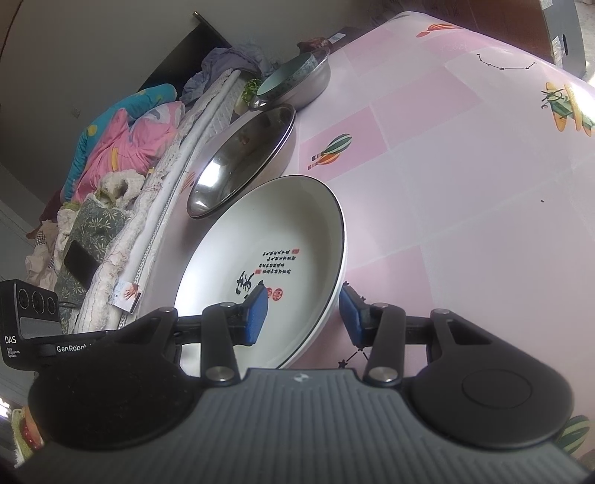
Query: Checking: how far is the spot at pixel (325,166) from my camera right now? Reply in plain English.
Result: Close to 28.2 centimetres.
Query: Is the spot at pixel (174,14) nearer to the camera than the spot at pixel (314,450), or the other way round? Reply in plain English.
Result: The spot at pixel (314,450).
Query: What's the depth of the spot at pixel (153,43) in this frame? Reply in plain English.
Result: Around 155.7 centimetres.
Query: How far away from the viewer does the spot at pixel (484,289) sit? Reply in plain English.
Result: 12.3 centimetres, roughly.
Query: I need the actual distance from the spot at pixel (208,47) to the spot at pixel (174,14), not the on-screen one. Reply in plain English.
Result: That's roughly 41.1 centimetres.
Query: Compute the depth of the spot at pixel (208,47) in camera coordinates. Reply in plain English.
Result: Looks like 161.6 centimetres.
